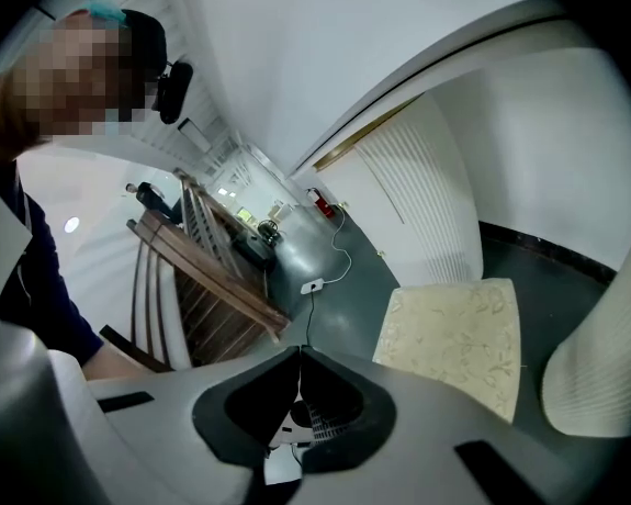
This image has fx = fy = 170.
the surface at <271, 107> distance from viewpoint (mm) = 1150
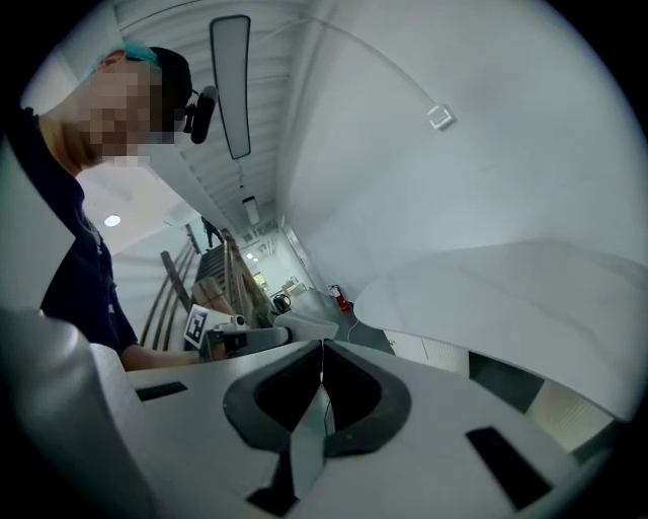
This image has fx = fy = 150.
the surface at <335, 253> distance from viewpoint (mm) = 1938
